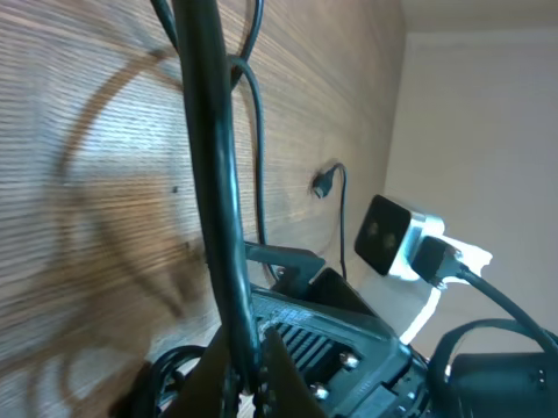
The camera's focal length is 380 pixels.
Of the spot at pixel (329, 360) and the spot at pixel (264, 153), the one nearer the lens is the spot at pixel (329, 360).
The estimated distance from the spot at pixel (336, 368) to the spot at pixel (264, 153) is 7.0 inches.
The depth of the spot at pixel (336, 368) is 7.0 inches.
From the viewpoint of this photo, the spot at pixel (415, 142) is 36.3 inches away.
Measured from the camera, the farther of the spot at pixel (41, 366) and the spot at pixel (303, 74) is the spot at pixel (303, 74).
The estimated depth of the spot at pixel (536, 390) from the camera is 8.1 inches.
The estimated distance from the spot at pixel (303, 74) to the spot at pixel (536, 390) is 11.3 inches.
